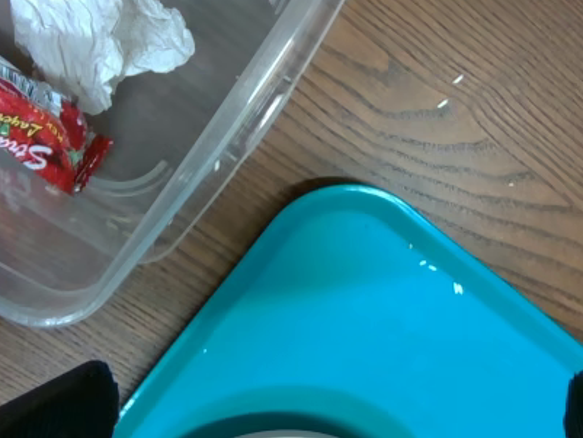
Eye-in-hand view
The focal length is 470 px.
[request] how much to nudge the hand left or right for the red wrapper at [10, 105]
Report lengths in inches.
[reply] left 5.3 inches
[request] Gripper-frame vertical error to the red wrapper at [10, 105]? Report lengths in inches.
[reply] up 1.2 inches
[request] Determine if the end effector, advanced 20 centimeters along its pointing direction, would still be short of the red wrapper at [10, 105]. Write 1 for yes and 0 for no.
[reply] 0
